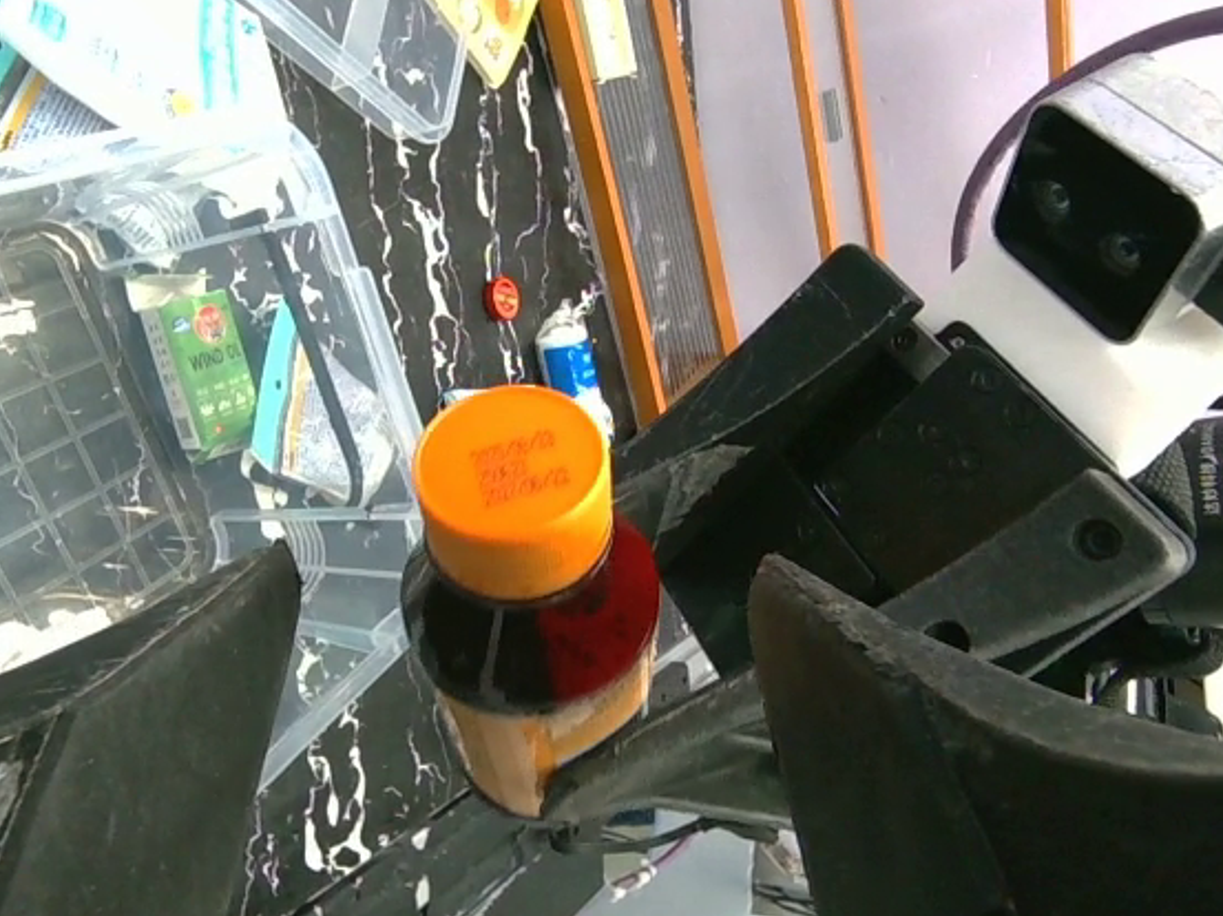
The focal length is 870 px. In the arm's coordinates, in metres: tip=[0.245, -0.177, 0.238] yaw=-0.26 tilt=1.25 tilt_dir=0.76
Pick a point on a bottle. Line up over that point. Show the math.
Bottle: pixel (531, 587)
Where the gripper would land: (517, 565)
Error right in the image ~ -0.020 m
Error up in the image ~ -0.002 m
Image right, in the arm's axes = (cos(yaw), sin(yaw)) = (cos(-0.26), sin(-0.26)) = (0.966, -0.257)
Image up, in the arm's axes = (-sin(yaw), cos(yaw)) = (0.257, 0.966)
Move = error right * image right + error up * image up = -0.020 * (0.966, -0.257) + (-0.002) * (0.257, 0.966) = (-0.020, 0.003) m
New position = tip + move = (0.245, -0.177) + (-0.020, 0.003) = (0.225, -0.174) m
Distance to move = sqrt((-0.020)**2 + 0.003**2) = 0.02022 m
Lined up already (within 0.02 m)? 0.02022 >= 0.02, so no
